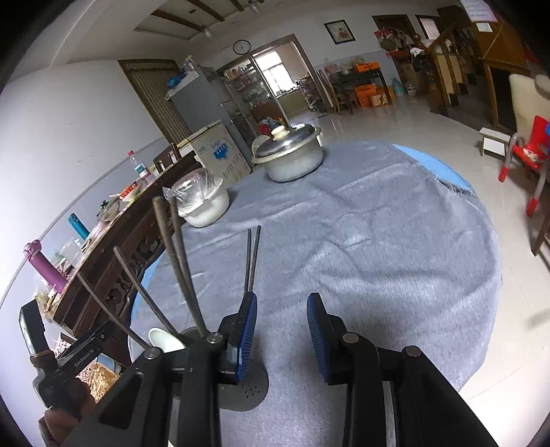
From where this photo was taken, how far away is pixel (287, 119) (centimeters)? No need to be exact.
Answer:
I'd say 410 centimeters.
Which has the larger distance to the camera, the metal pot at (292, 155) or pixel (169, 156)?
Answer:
Pixel (169, 156), I'd say.
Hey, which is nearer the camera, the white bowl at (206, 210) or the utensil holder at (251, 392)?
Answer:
The utensil holder, I think.
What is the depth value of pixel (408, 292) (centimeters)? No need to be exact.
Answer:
21 centimeters.
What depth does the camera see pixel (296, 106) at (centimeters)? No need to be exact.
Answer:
Roughly 412 centimeters.
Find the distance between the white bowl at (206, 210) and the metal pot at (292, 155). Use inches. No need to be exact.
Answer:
About 11 inches apart.
